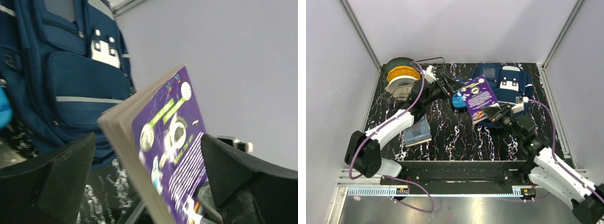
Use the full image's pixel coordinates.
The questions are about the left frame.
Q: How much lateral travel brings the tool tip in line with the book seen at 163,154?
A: Something like 0.015 m right.
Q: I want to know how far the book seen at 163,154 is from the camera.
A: Maybe 0.171 m.
